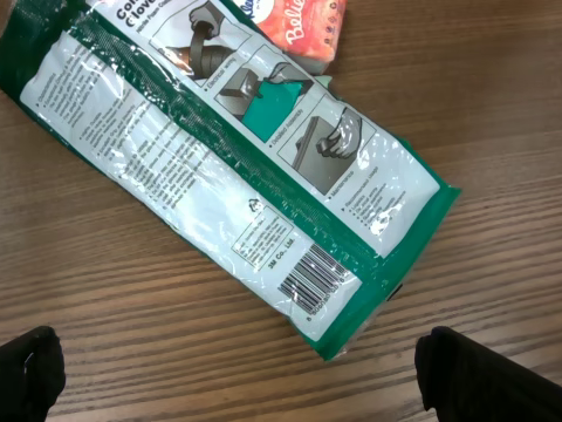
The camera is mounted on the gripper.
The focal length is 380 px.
### With y measured upward from the image's bottom edge, which of the package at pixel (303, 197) or the barcode comes first when sorting by y descending?
the package

### Sideways bump of the barcode with the gripper: leading edge is right or left, camera view?
right

### If you had to nudge the barcode into the gripper's reach, which direction, left or right, in the camera frame would you nudge it?
left

### Were the photo printed and hung upside down on a wall, which of the barcode or the package would be seen nearer the ceiling?
the barcode

